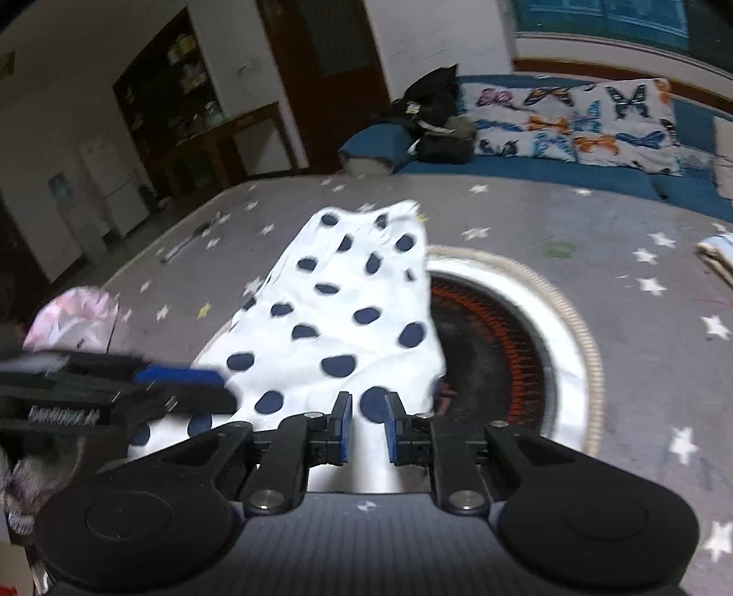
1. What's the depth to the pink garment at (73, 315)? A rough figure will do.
32 cm.
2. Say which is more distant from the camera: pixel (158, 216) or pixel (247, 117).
Pixel (158, 216).
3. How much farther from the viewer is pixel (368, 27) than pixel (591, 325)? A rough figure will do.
131 cm.
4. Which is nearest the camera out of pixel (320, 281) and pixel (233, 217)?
Pixel (320, 281).
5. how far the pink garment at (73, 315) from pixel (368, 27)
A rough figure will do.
215 cm.
